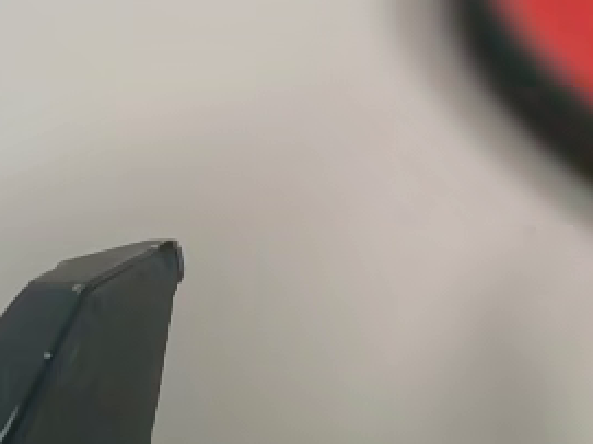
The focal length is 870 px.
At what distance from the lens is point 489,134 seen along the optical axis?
0.676 ft

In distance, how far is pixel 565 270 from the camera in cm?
18.0

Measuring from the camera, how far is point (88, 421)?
7.3cm

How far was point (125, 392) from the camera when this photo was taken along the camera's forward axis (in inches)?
3.25

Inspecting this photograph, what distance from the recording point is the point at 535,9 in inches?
8.62

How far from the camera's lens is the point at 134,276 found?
0.286ft
